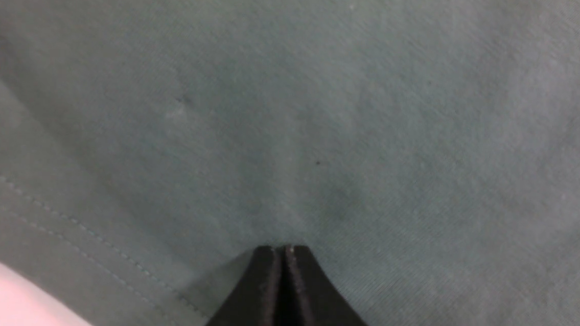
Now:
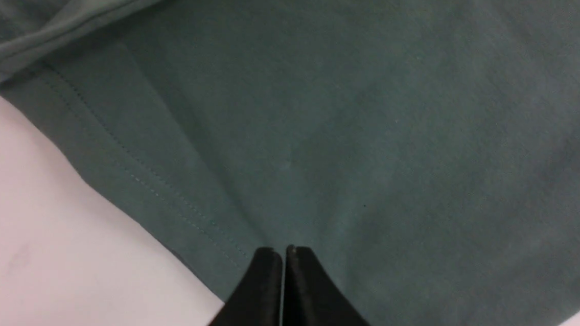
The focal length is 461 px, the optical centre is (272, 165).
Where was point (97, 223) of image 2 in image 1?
out of view
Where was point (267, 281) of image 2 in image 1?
on the gripper
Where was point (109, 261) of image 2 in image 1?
out of view
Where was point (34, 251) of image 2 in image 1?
out of view
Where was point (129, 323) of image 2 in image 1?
out of view
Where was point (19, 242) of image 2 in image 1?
out of view
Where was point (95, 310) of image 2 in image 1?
out of view
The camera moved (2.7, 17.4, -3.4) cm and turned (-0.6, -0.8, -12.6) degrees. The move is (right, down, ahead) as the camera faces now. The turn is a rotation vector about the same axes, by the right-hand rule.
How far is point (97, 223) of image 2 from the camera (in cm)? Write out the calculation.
Match in image 1: out of view, so can't triangulate
Depth ≈ 19.9 cm
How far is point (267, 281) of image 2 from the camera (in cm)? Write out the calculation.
Match in image 1: it moves with the camera, so can't triangulate
Depth ≈ 9.5 cm
